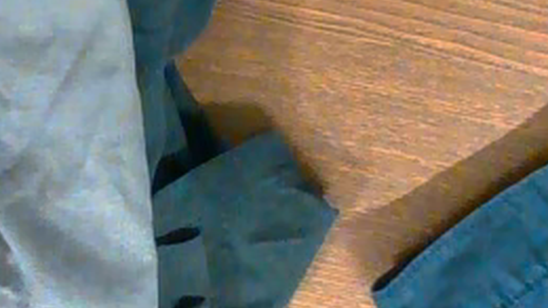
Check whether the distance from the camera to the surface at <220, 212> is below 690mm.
yep
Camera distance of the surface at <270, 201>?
around 281mm
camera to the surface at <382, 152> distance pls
around 289mm
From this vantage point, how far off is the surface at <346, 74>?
around 285mm
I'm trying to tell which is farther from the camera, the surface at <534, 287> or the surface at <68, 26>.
the surface at <534, 287>
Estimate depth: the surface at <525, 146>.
around 278mm
